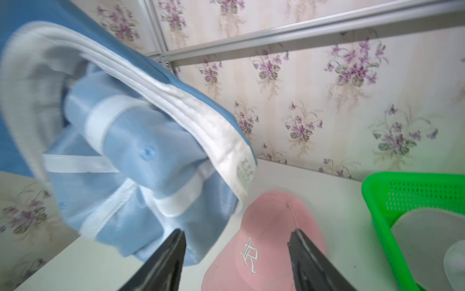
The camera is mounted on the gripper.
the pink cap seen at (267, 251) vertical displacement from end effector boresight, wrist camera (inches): down by 7.5
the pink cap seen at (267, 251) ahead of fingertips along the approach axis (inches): 4.4
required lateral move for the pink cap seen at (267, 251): right
